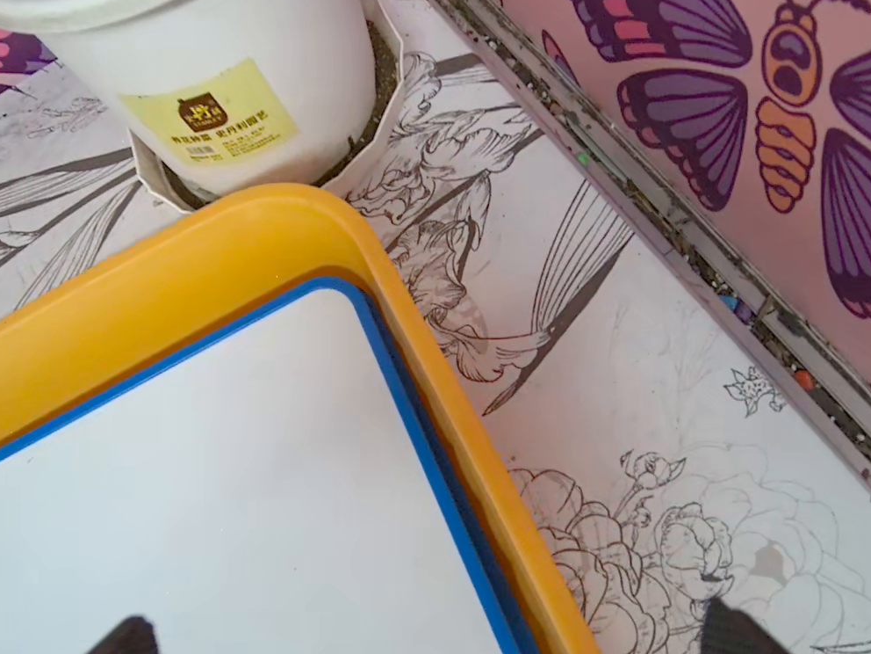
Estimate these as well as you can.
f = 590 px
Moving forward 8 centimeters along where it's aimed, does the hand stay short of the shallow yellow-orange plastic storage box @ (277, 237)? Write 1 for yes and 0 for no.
1
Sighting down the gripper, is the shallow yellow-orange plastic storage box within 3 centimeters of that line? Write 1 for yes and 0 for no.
0
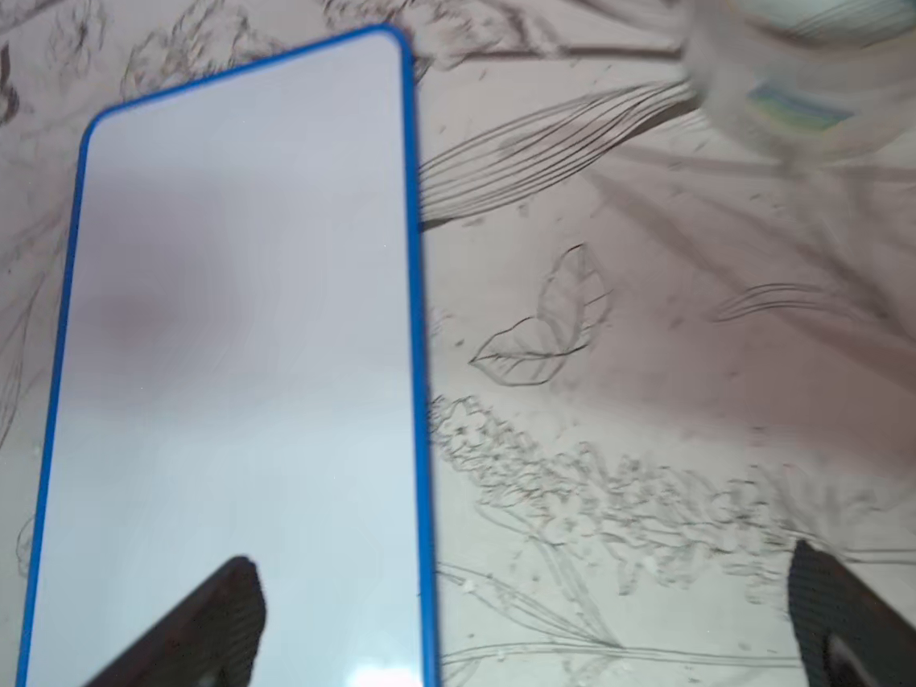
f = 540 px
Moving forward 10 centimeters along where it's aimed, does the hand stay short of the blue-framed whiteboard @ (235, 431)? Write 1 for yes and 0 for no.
1
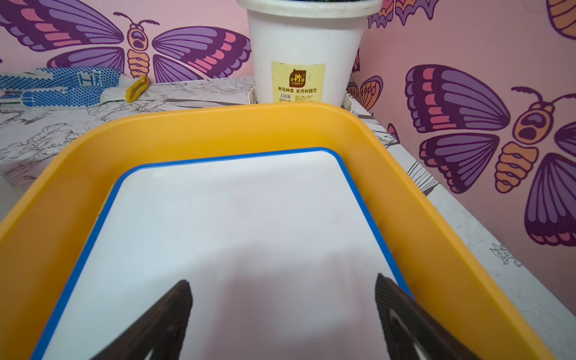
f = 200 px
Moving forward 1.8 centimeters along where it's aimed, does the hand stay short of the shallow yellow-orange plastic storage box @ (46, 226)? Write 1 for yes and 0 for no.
1
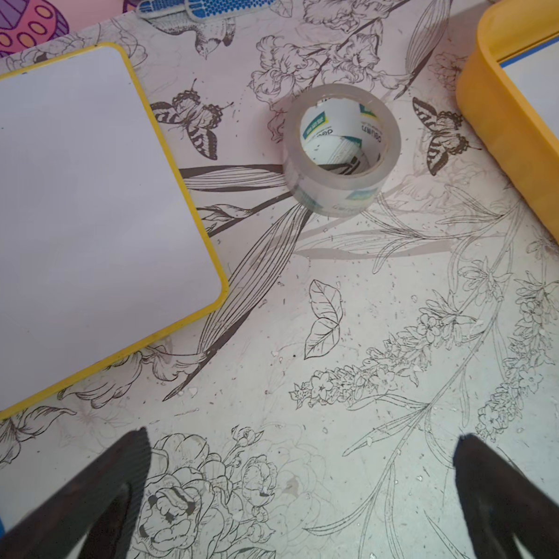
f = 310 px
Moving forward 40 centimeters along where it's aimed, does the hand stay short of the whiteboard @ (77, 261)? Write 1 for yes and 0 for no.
0
